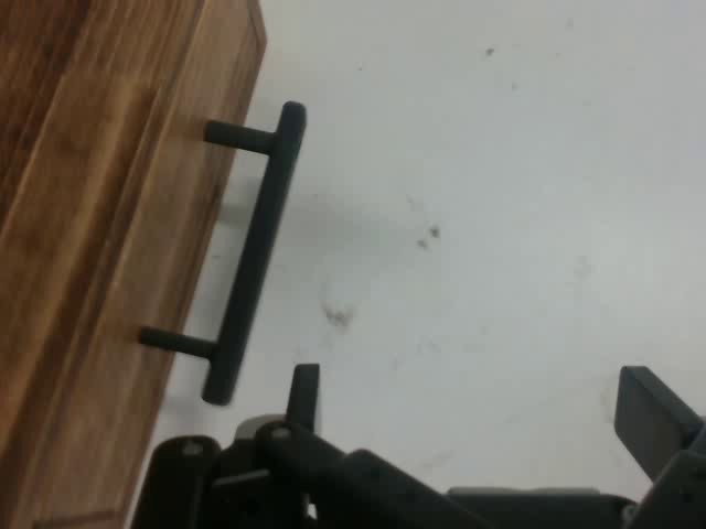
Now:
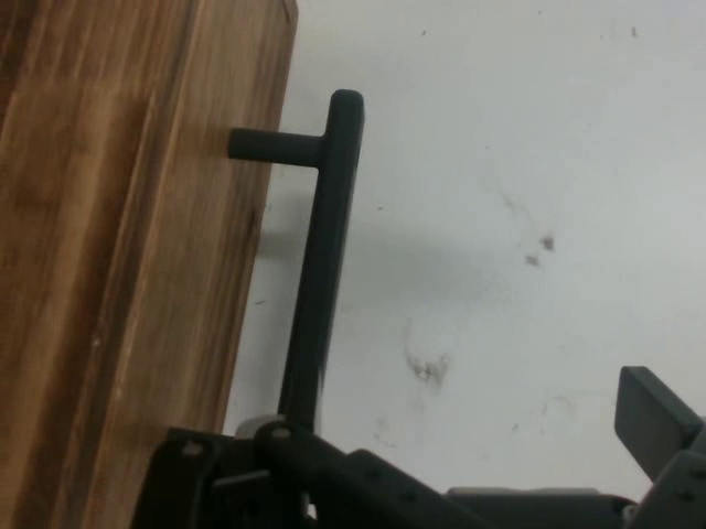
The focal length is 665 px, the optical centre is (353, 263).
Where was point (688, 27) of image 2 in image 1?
[554, 85]
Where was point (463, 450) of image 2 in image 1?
[357, 375]
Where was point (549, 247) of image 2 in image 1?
[436, 235]
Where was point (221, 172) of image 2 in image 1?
[197, 151]
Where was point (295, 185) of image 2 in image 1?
[249, 173]
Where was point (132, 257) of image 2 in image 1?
[135, 194]
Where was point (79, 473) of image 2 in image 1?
[87, 328]
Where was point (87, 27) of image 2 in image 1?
[118, 37]
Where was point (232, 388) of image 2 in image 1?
[187, 318]
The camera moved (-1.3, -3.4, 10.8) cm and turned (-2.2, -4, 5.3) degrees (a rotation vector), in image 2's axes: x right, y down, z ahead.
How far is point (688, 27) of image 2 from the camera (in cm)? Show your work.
Same point in image 1: (554, 85)
Lens distortion: small
Corrected for the turn = (554, 85) rotated by (2.2, 4, -5.3) degrees = (589, 32)
Shift in x = 589 - 688 = -99 px
Pixels from centre = 589 - 353 = 236 px
Depth = (focal length * move right - pixels from centre * move ahead) / shift = (665 * (-1.3) - 236 * 10.8) / (-99) = (-864.5 - 2548.8) / (-99) = -3413.3 / (-99) = 34.5 cm
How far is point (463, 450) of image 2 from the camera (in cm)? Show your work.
Same point in image 1: (357, 375)
Lens distortion: small
Corrected for the turn = (357, 375) rotated by (2.2, 4, -5.3) degrees = (412, 346)
Shift in y = 346 - 450 = -104 px
Pixels from centre = 346 - 263 = 83 px
Depth = (focal length * move down - pixels from centre * move ahead) / shift = (665 * (-3.4) - 83 * 10.8) / (-104) = (-2261 - 896.4) / (-104) = -3157.4 / (-104) = 30.4 cm
